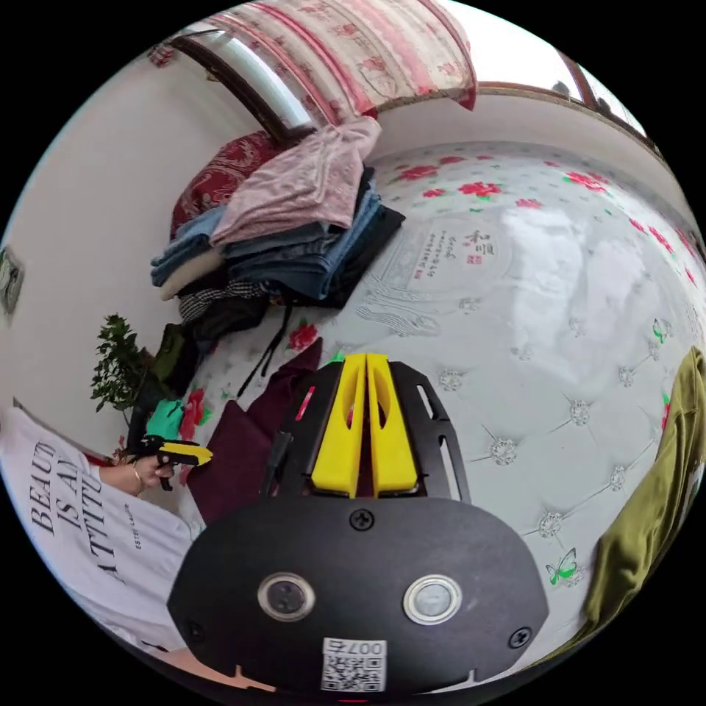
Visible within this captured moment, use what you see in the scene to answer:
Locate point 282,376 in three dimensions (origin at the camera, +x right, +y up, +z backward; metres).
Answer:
(-0.207, -0.046, -0.584)

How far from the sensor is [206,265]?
0.648 m

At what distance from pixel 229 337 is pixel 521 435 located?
3.878ft

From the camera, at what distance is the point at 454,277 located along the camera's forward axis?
1.652 ft

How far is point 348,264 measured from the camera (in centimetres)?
61.3

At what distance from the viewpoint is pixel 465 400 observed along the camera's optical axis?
1.192 feet

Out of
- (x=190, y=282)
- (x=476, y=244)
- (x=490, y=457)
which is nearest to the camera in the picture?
(x=490, y=457)

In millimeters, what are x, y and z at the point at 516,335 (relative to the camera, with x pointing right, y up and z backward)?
(350, 53, -361)

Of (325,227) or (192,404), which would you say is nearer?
(325,227)

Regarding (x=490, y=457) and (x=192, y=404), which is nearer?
(x=490, y=457)

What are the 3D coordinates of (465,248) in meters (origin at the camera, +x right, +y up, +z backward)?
(0.347, 0.344, -0.530)

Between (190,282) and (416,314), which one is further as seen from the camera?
(190,282)

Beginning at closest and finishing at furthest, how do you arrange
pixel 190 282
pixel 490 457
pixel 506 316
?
pixel 490 457 → pixel 506 316 → pixel 190 282

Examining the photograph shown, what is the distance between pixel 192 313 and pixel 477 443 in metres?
1.193

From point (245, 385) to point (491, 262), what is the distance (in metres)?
0.898

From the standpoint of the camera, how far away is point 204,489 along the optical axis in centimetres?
51.2

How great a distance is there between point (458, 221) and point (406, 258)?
27.2 cm

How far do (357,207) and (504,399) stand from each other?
599mm

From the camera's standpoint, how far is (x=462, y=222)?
1.937 feet

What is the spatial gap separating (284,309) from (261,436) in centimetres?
51.2

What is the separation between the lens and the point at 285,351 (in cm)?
67.7

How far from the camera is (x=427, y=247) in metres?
0.605

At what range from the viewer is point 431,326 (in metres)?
0.471
